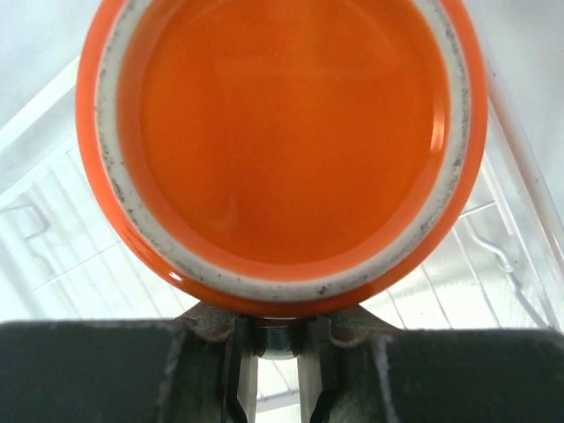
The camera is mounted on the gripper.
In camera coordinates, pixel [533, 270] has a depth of 24 cm.
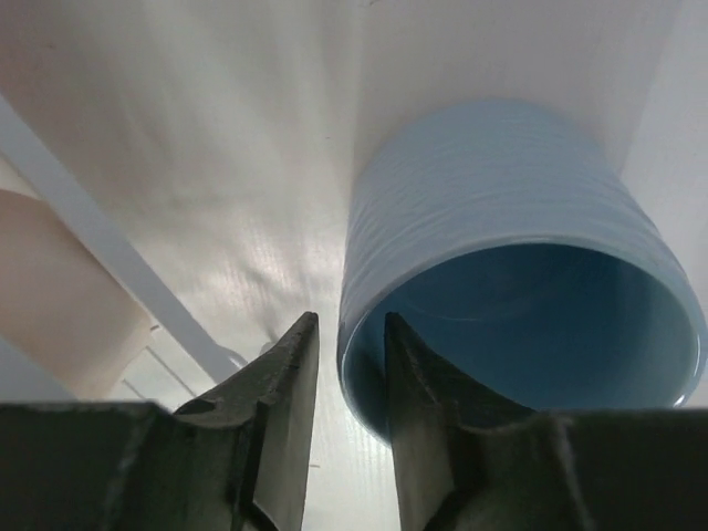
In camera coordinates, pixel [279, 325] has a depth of 22 cm.
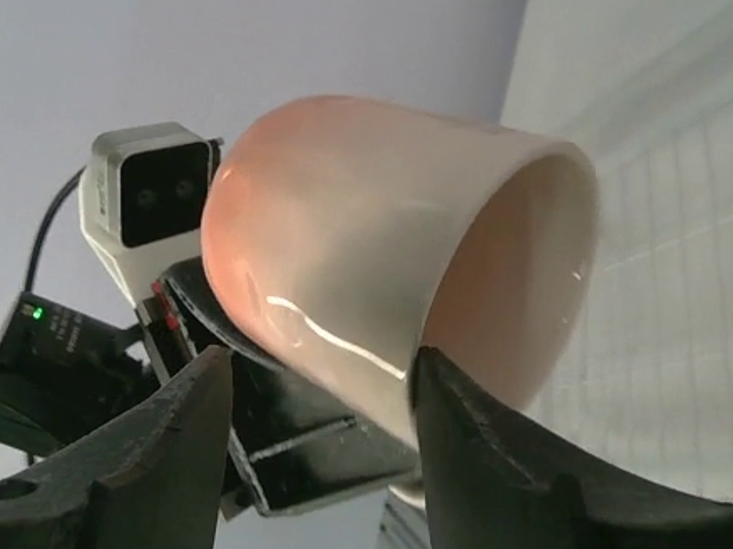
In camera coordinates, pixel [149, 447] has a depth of 9 cm.
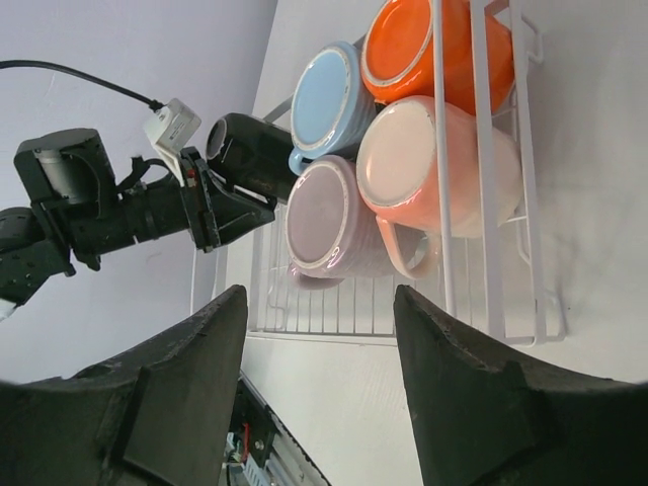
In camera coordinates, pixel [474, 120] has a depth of 25 cm.
